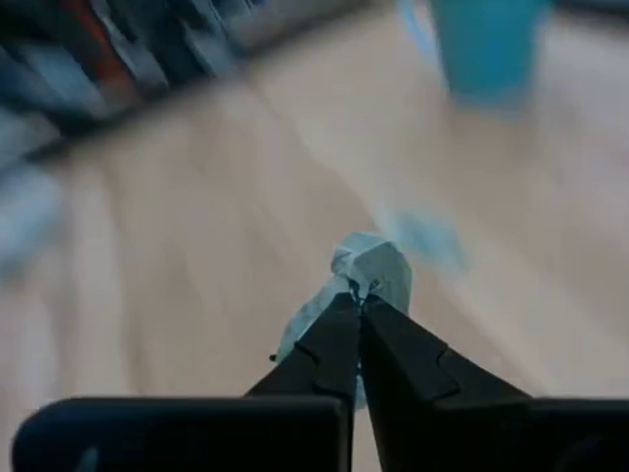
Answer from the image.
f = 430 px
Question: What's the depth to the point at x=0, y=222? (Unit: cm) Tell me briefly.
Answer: The depth of the point at x=0, y=222 is 47.6cm.

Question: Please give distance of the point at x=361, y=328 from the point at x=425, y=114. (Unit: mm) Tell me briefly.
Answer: The distance separating the point at x=361, y=328 and the point at x=425, y=114 is roughly 339mm.

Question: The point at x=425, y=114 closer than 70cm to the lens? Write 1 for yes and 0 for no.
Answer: 1

